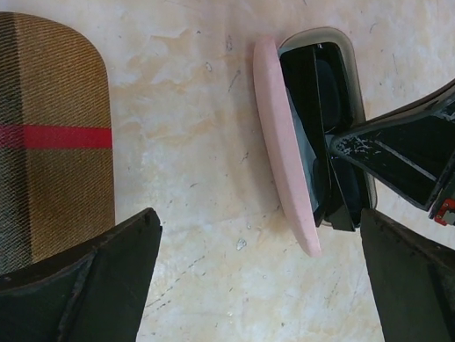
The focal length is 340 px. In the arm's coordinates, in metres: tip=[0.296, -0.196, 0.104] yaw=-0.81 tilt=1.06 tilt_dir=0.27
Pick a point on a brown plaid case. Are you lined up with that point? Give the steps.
Brown plaid case: pixel (44, 166)
Where the gripper would land if it went straight down: (171, 204)
Error right in the image ≈ -0.075 m
Error up in the image ≈ 0.023 m
Image right, in the arm's axes = (cos(yaw), sin(yaw)) = (cos(-0.81), sin(-0.81)) = (0.689, -0.724)
Image up, in the arm's axes = (-sin(yaw), cos(yaw)) = (0.724, 0.689)
Move = error right × image right + error up × image up = -0.075 × (0.689, -0.724) + 0.023 × (0.724, 0.689) = (-0.035, 0.070) m
Target = tip + move = (0.296, -0.196) + (-0.035, 0.070) = (0.261, -0.126) m
Distance to move = √((-0.035)² + 0.070²) = 0.078 m
Lined up (within 0.02 m)? 0.078 ≥ 0.02, so no
